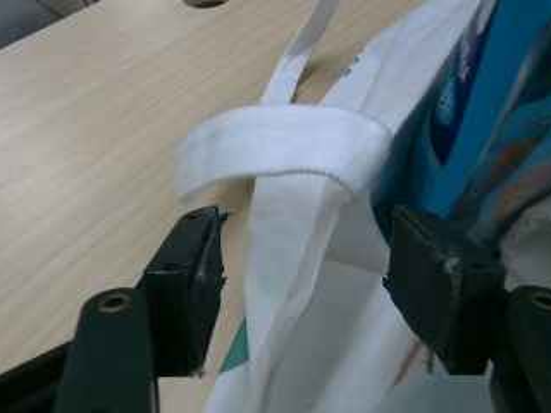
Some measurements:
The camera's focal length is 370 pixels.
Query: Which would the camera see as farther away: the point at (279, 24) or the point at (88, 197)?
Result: The point at (279, 24).
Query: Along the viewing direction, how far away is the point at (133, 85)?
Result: 0.297 m.
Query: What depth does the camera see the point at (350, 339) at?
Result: 0.177 m.
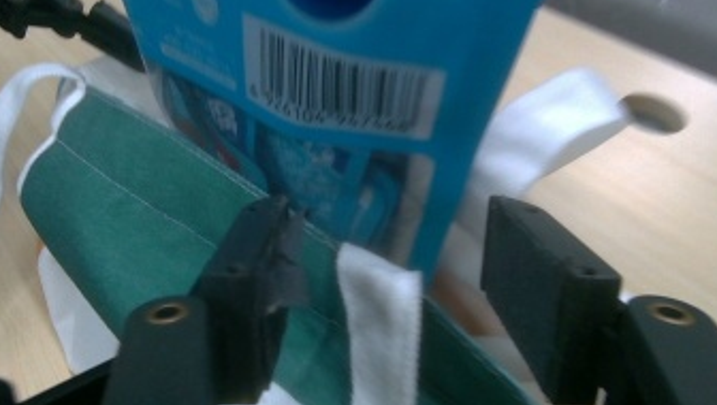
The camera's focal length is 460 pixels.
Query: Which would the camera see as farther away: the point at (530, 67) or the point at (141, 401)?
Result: The point at (530, 67).
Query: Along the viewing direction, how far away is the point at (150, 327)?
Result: 0.064 m.
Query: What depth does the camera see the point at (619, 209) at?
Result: 0.312 m.
